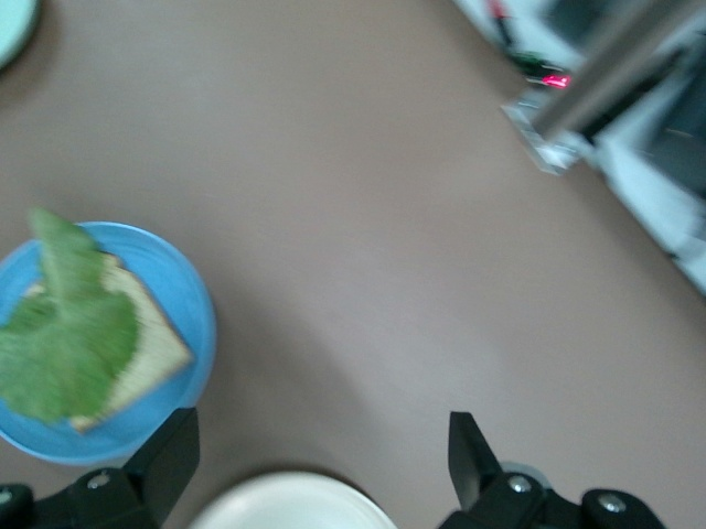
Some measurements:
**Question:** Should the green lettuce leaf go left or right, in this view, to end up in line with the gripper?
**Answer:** right

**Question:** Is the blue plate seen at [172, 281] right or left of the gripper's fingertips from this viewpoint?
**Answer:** left

